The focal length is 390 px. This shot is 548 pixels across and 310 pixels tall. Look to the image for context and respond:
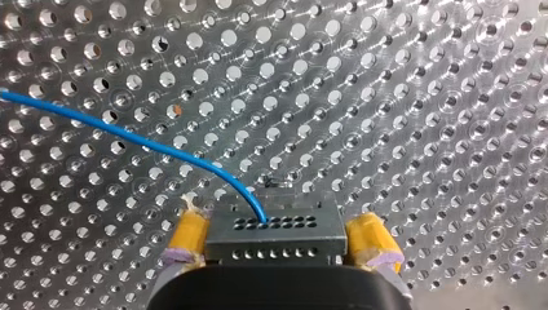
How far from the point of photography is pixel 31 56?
9.02 inches

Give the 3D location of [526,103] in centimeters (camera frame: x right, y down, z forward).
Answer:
(15.5, -3.8, 24.1)

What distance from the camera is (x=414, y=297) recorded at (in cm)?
29.8

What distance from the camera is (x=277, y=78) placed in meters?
0.234

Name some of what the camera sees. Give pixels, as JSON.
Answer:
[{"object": "blue cable", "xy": [129, 137]}]

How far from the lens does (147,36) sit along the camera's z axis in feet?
0.738

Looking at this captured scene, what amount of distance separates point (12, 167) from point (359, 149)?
0.228m

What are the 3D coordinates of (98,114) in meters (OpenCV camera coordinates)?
(-0.110, -0.032, 0.242)

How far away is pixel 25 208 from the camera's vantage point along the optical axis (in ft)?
0.877

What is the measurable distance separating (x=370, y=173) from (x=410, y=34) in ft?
0.292

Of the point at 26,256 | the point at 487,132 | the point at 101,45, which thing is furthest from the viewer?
the point at 26,256

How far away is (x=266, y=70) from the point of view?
0.233 m

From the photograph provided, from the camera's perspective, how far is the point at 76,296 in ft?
0.972

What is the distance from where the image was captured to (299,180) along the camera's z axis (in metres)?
0.260

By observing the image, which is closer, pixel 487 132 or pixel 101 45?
pixel 101 45

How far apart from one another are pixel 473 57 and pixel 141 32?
0.194 meters

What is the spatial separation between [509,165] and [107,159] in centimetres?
26.4

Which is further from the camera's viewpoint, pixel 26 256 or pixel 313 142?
pixel 26 256
